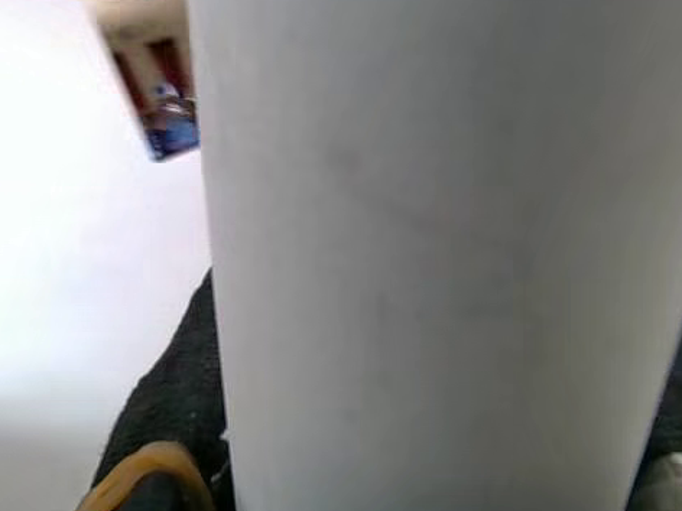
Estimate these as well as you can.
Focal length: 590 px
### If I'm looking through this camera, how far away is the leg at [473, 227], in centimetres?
4.7 cm.

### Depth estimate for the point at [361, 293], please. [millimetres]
52 mm.

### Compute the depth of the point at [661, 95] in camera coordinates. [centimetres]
4.5 cm.

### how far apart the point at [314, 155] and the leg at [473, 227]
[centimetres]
1.4 cm.

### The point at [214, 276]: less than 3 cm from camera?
Nope.

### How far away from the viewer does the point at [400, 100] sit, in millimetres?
44 mm.

